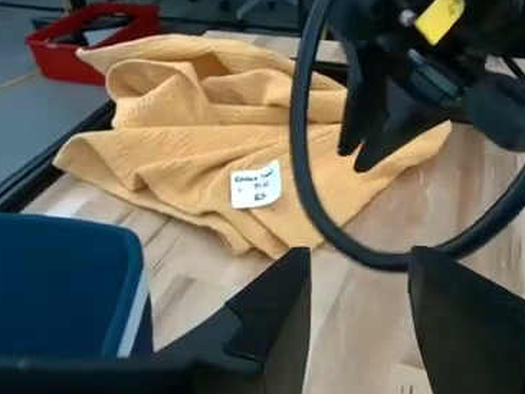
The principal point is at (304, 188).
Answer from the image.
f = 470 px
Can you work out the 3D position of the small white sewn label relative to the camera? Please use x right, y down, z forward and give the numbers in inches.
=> [-1.7, -0.1, 15.8]
